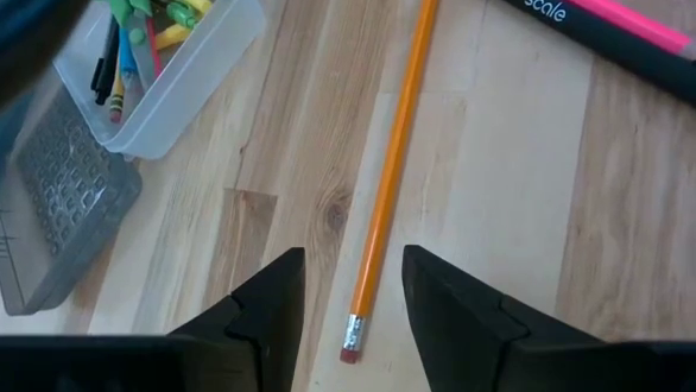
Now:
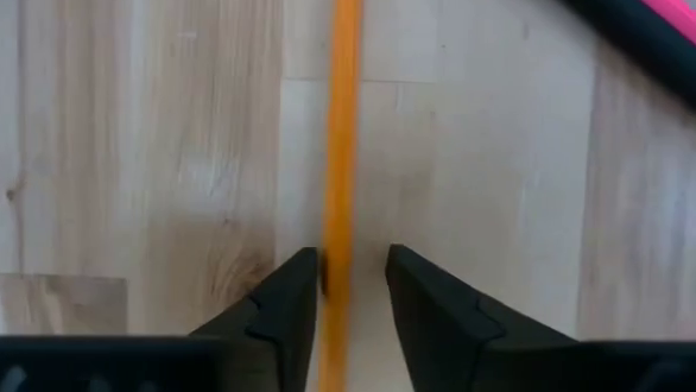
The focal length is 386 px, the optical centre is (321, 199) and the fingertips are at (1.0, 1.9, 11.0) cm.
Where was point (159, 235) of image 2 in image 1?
[298, 174]
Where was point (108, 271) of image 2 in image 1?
[271, 191]
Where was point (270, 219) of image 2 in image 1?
[356, 169]
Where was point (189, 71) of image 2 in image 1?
[332, 90]
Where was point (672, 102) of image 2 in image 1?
[664, 96]
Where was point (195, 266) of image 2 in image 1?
[311, 192]
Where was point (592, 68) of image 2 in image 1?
[588, 77]
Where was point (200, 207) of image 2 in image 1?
[321, 159]
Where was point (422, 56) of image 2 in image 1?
[462, 75]
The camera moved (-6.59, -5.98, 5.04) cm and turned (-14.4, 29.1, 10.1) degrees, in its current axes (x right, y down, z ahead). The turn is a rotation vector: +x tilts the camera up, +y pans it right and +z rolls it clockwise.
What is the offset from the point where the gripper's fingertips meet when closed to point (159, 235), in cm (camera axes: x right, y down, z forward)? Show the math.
In image 1: (298, 174)
Lens distortion: small
With the camera's turn undone = (298, 174) rotated by (14.4, -29.1, -10.1) degrees = (51, 82)
Disparity in y = 82 − 235 = -153 px
Pixels from centre = 82 − 199 = -117 px
Depth = (focal length × move down − pixels from centre × move ahead) ÷ disparity = (386 × (-5.98) − (-117) × 5.04) ÷ (-153) = (-2308.28 − (-589.68)) ÷ (-153) = -1718.6 ÷ (-153) = 11.2 cm
Right of the camera = (x − centre x) × depth ÷ focal length = (159 − 321) × 11.2 ÷ 386 = -4.7 cm
Down from the camera = (y − centre y) × depth ÷ focal length = (235 − 199) × 11.2 ÷ 386 = 1.0 cm
From the fingertips = (right, down, depth) − fingertips = (-4.7, 1.0, 11.2) − (1.0, 1.9, 11.0) = (-5.7, -0.9, 0.2) cm
Would the fingertips close on that exact spot? no
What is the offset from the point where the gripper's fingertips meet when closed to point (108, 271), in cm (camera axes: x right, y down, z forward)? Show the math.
In image 1: (271, 191)
Lens distortion: small
With the camera's turn undone = (271, 191) rotated by (14.4, -29.1, -10.1) degrees = (17, 108)
Disparity in y = 108 − 271 = -163 px
Pixels from centre = 108 − 199 = -91 px
Depth = (focal length × move down − pixels from centre × move ahead) ÷ disparity = (386 × (-5.98) − (-91) × 5.04) ÷ (-163) = (-2308.28 − (-458.64)) ÷ (-163) = -1849.64 ÷ (-163) = 11.3 cm
Right of the camera = (x − centre x) × depth ÷ focal length = (108 − 321) × 11.3 ÷ 386 = -6.2 cm
Down from the camera = (y − centre y) × depth ÷ focal length = (271 − 199) × 11.3 ÷ 386 = 2.1 cm
From the fingertips = (right, down, depth) − fingertips = (-6.2, 2.1, 11.3) − (1.0, 1.9, 11.0) = (-7.2, 0.2, 0.3) cm
Would the fingertips close on that exact spot? no
